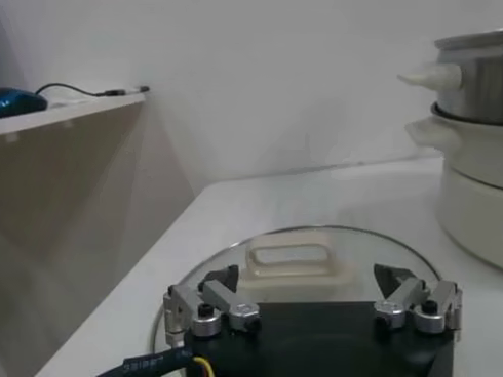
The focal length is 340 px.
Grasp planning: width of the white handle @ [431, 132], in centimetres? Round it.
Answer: 3 centimetres
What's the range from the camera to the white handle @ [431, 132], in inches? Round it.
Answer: 14 inches
